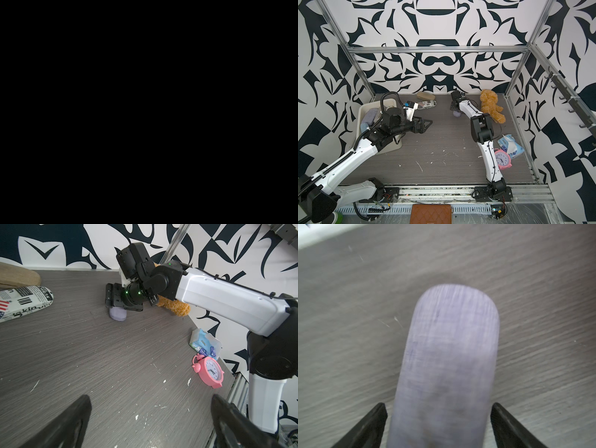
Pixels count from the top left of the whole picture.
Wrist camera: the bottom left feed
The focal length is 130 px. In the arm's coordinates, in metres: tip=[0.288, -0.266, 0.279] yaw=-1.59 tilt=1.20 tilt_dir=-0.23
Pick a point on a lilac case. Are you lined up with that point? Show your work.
Lilac case: at (117, 314)
Spot straight below the gripper: (93, 427)
Error right in the picture ≈ 0.002 m
Error up in the picture ≈ 0.301 m
Picture right, in the arm's axes = (cos(yaw), sin(yaw)) = (cos(-1.59), sin(-1.59)) = (-0.019, -1.000)
Picture up, in the arm's axes = (-sin(yaw), cos(yaw)) = (1.000, -0.019)
Move = error right * picture right + error up * picture up = 0.002 * (-0.019, -1.000) + 0.301 * (1.000, -0.019) = (0.301, -0.008) m
New position = tip + move = (0.288, -0.266) + (0.301, -0.008) = (0.589, -0.274) m
Length of the move = sqrt(0.301^2 + (-0.008)^2) = 0.301 m
Lined up (within 0.02 m)? 0.301 >= 0.02, so no
